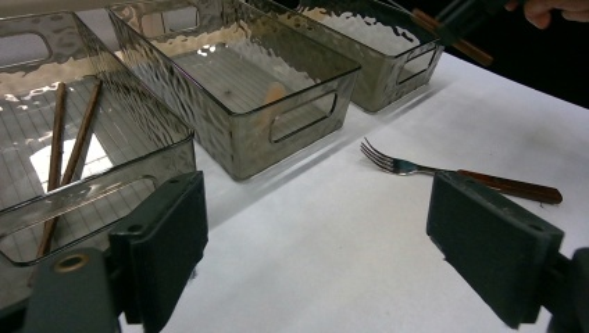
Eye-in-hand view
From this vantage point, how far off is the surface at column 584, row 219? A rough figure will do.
Depth: 29 cm.
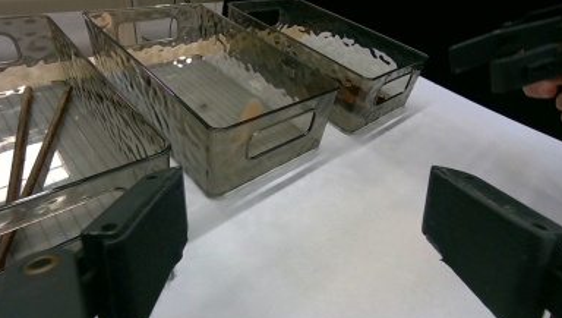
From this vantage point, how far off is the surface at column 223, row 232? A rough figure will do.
Depth: 26 cm.
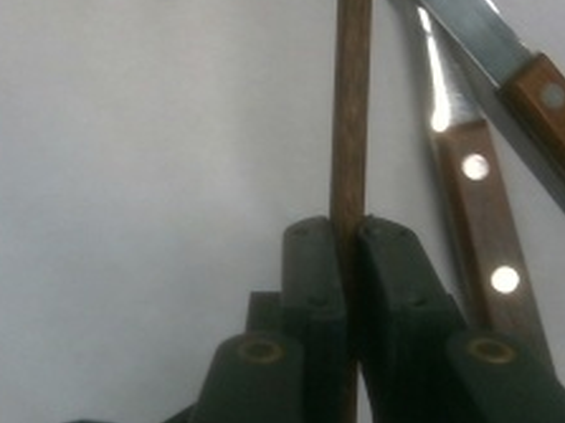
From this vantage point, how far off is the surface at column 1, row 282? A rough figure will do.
Depth: 13 cm.
